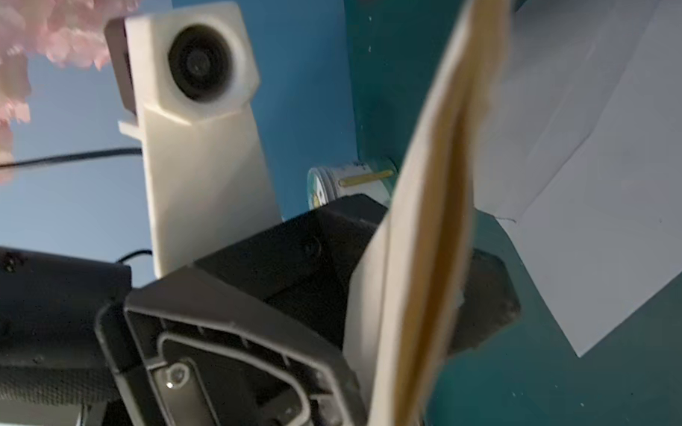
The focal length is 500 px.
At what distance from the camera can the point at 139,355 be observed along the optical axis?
0.137 metres

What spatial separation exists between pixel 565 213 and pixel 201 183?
0.242m

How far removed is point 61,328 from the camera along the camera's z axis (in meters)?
0.200

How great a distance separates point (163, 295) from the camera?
12.6 centimetres

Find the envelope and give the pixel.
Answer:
(442, 171)

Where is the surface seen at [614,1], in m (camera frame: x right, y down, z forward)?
(0.137, -0.098, 0.259)

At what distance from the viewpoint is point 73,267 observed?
20.3 cm

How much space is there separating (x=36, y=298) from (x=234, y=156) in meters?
0.107

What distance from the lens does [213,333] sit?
12.2cm

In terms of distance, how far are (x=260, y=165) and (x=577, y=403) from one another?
280 millimetres

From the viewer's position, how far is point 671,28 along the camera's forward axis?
23.4cm

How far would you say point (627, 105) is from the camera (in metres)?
0.260

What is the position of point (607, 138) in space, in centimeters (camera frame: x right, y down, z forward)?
(14.3, -3.7, 27.6)

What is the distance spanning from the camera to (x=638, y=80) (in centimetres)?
25.3
